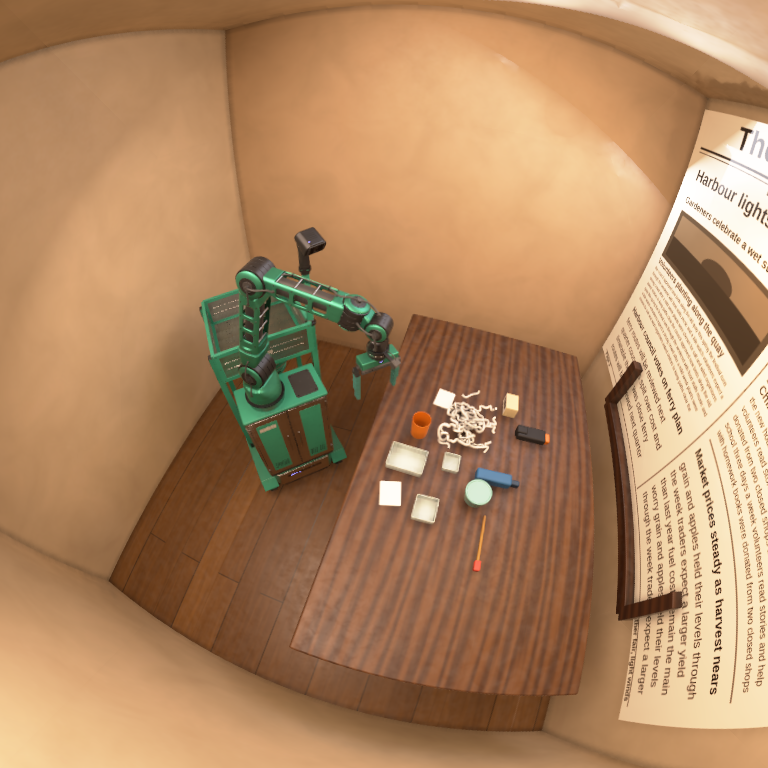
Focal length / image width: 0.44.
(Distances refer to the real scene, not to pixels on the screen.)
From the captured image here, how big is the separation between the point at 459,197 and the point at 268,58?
4.710ft

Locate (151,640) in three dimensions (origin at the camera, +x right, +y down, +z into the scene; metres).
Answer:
(-1.034, 1.141, 0.921)

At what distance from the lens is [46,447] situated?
0.97 metres

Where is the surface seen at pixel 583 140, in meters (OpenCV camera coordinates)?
(1.017, -1.242, 1.177)

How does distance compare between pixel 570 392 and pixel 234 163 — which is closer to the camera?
pixel 570 392

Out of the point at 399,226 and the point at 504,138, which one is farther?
the point at 399,226

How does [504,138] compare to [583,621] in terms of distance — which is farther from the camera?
[504,138]

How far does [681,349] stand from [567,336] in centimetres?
109.7

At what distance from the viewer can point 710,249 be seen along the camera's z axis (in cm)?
81.3

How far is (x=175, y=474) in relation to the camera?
75.56 inches

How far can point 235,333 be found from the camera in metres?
1.60

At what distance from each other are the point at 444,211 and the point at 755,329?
165.0 cm

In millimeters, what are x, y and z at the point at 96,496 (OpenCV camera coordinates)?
(-1599, 626, 1307)

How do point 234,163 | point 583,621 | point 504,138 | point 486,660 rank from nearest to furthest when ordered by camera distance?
1. point 486,660
2. point 583,621
3. point 504,138
4. point 234,163

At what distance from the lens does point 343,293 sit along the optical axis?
36.52 inches

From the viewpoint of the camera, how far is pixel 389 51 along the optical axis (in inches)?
43.37

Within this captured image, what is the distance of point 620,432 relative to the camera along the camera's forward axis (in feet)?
4.55

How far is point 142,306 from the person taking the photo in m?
1.46

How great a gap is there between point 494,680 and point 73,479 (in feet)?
6.72

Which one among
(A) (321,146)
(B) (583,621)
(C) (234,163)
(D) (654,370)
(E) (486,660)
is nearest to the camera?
(E) (486,660)

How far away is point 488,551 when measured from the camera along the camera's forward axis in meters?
1.07

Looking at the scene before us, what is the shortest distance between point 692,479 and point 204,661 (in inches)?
86.18

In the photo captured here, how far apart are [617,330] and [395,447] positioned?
4.857 feet
